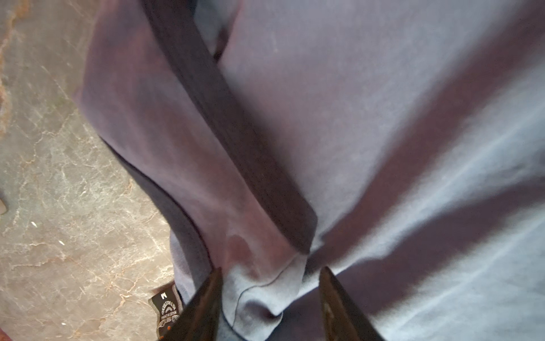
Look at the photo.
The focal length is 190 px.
In the tool frame, the up-or-down offset from the tool line to the grey cloth located at x=392, y=97 is 3.0 in up.
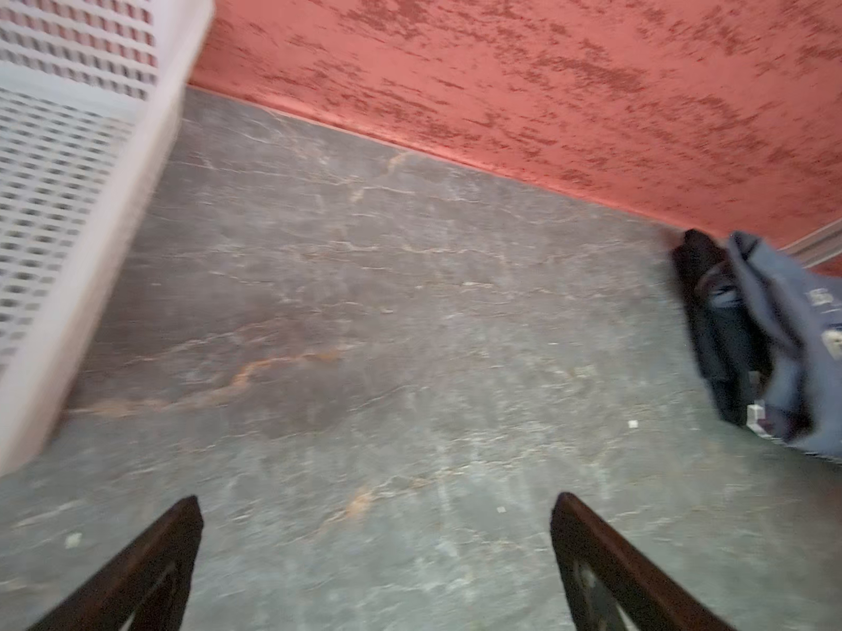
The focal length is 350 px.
In the tool frame, the up-or-down offset from the tool line to the white perforated basket located at x=27, y=95 is 4.2 in up.
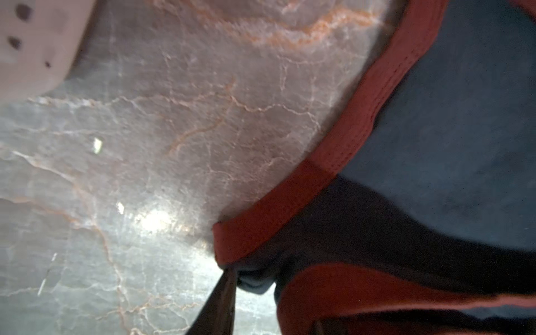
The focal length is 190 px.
In the tool frame, the up-or-down offset from the tool line to the white perforated basket located at x=45, y=43 is 3.7 in up.
